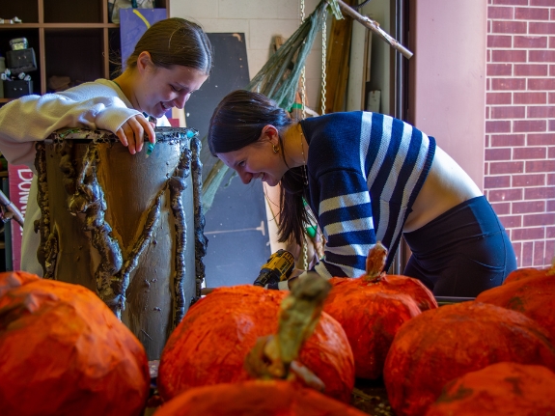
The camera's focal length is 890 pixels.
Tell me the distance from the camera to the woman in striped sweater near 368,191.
247 centimeters.

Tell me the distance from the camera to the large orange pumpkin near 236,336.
144 centimeters.

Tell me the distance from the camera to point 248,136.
268 centimeters.

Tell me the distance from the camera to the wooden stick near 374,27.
354 centimeters.

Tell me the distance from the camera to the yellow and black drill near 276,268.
262 centimeters.

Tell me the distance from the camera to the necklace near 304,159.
272 centimeters.

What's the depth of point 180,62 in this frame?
253 centimeters.

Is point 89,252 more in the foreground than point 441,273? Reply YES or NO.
YES.

